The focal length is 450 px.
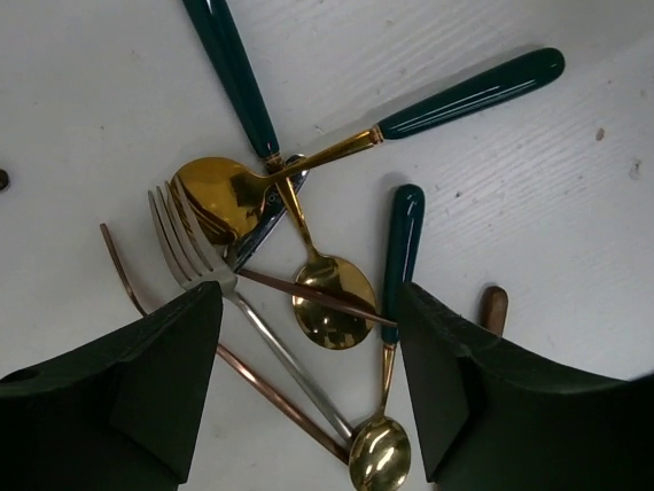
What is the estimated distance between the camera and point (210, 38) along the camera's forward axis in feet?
0.573

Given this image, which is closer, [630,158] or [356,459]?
[630,158]

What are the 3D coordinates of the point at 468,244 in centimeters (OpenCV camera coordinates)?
(7.0, 0.0, 22.2)

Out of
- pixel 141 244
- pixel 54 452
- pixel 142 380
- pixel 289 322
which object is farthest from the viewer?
pixel 289 322

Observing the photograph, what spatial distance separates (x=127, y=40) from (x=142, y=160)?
0.159 feet

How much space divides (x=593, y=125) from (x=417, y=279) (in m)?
0.107

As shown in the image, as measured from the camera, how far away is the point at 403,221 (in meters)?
0.206

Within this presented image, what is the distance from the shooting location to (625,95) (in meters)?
0.199

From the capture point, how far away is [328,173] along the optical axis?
20.4cm

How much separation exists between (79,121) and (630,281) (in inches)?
10.98

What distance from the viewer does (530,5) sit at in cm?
18.4

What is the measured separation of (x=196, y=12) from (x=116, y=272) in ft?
0.405

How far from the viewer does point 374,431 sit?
25.3cm

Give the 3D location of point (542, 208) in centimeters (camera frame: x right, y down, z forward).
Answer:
(10.4, -1.8, 21.7)

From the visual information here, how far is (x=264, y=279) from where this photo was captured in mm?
218

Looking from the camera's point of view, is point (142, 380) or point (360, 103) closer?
point (142, 380)

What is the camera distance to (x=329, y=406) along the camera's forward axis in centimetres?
25.1

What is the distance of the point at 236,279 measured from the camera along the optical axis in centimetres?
21.0

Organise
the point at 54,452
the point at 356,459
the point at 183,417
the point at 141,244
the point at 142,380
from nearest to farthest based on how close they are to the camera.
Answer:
the point at 54,452
the point at 142,380
the point at 183,417
the point at 141,244
the point at 356,459

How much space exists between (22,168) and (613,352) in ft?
1.035

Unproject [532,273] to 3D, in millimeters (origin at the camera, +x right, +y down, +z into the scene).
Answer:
(106, 14, 230)

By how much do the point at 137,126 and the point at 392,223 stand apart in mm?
121

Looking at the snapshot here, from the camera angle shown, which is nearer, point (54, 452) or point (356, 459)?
point (54, 452)
